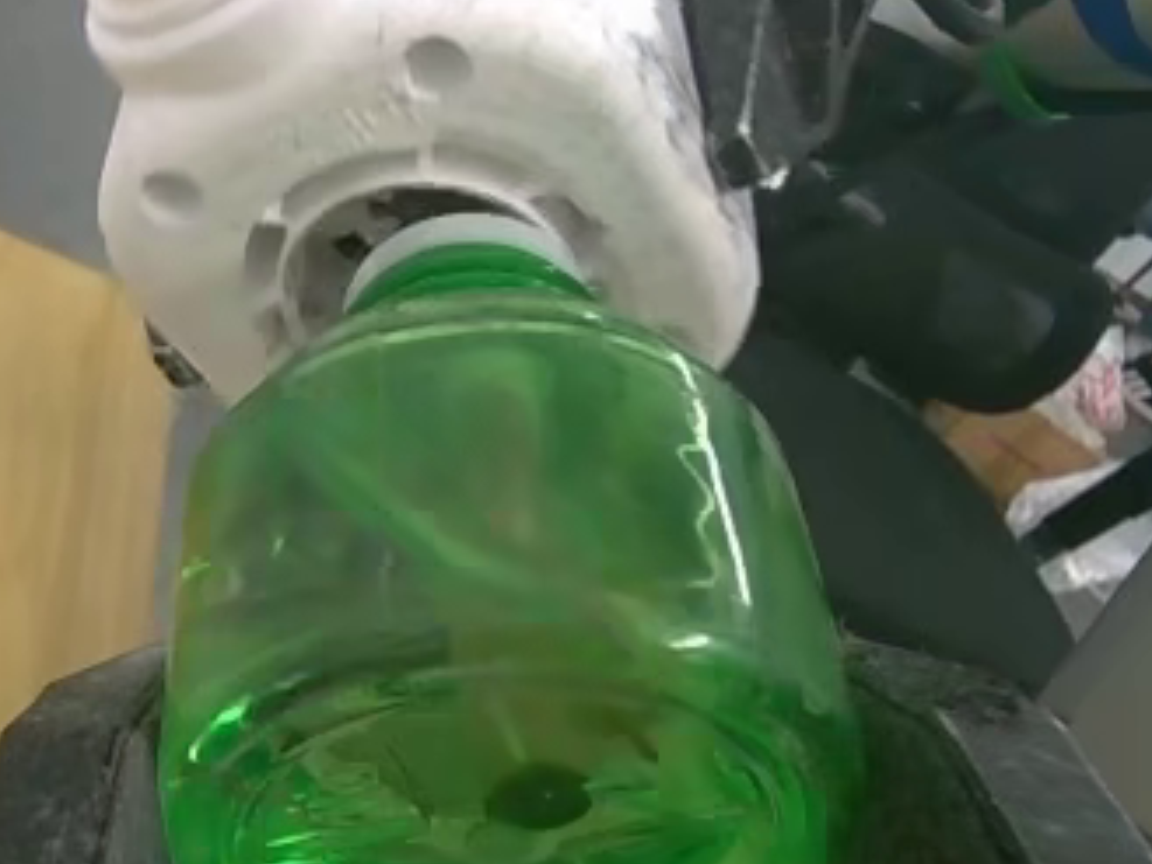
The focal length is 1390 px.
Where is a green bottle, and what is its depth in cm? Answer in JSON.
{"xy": [505, 722], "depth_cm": 7.5}
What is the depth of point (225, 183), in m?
0.111
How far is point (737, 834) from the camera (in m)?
0.081
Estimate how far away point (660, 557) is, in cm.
7.6
